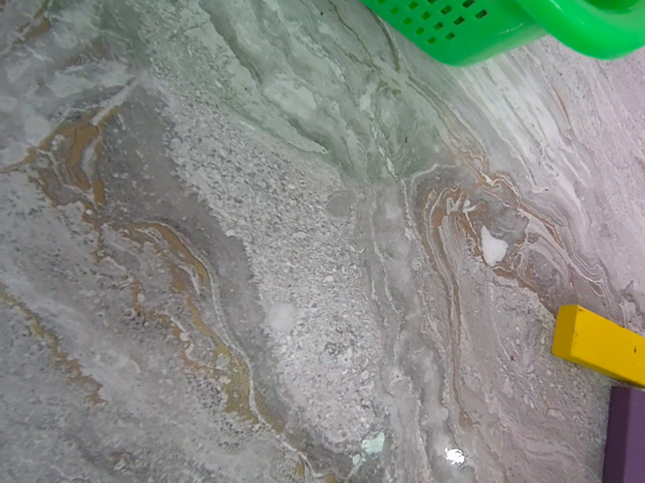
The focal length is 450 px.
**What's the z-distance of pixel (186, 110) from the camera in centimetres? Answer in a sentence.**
It's 19.7 cm away.

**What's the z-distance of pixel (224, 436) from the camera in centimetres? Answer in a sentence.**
It's 18.1 cm away.

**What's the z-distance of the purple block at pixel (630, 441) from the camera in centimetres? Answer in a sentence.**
It's 24.1 cm away.

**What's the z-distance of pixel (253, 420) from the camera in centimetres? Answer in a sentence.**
It's 18.5 cm away.

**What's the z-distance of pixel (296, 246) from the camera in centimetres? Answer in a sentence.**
It's 20.3 cm away.

